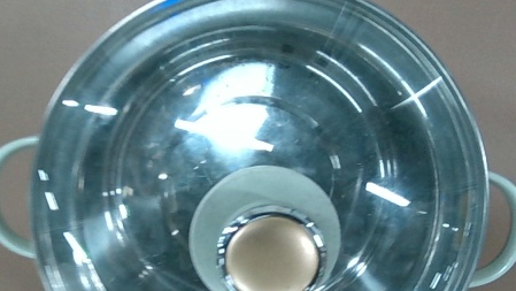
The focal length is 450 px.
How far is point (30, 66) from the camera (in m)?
0.349
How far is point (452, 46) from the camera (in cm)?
34.6
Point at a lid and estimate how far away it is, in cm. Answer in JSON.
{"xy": [259, 193], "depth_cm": 19.8}
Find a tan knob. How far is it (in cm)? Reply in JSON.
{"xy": [271, 257], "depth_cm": 18.1}
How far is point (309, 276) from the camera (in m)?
0.183
